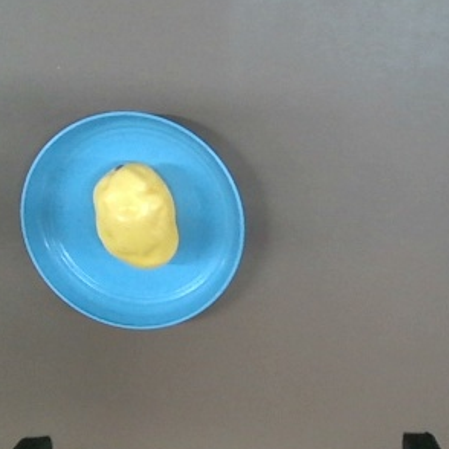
### Exceeds 20 cm in width: the potato at 136,217?
Nope.

### Straight-line distance, the potato at 136,217 to the plate at 211,222?
7.1 cm.

